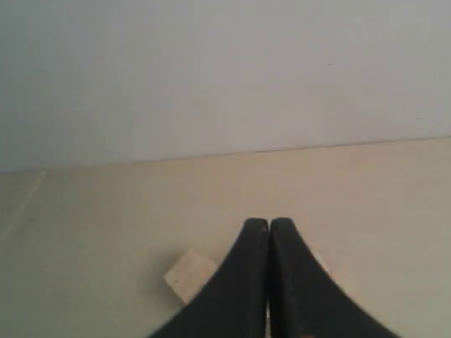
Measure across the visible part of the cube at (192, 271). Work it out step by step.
True size ≈ 6.6 cm
Endpoints: (174, 292), (205, 256)
Apparent size = √((205 − 174)² + (292 − 256)²) = 48 px
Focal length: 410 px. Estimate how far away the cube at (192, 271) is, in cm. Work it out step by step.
Distance = focal length × true size / apparent size = 410 × 6.6 / 48 = 56.4 cm
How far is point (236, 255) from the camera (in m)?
0.094
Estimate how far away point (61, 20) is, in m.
0.606
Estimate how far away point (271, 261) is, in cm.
10.0
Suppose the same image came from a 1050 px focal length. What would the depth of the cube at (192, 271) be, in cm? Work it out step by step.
Distance = focal length × true size / apparent size = 1050 × 6.6 / 48 = 144.4 cm
